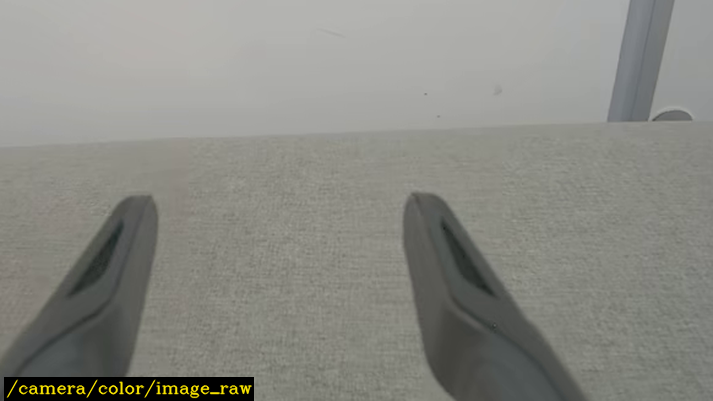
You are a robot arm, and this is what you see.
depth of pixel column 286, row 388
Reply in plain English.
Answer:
Roughly 0.233 m.
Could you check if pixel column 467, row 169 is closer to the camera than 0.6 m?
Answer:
Yes
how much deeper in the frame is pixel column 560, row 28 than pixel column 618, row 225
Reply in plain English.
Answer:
Close to 0.223 m.
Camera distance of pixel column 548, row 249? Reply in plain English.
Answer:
It's 0.301 m away.
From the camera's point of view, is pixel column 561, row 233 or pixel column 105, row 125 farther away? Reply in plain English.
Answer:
Pixel column 105, row 125 is farther.
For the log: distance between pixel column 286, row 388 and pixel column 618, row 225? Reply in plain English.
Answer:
Straight line: 0.182 m.
